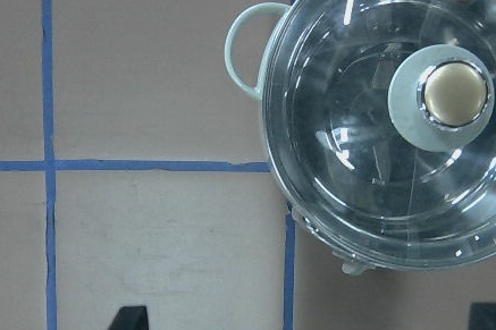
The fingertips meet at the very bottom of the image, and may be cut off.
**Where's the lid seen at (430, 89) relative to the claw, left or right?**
right

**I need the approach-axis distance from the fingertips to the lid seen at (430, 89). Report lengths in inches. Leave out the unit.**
7.1

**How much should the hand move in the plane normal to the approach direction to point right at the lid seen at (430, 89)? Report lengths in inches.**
right: 3.2 and up: 2.5

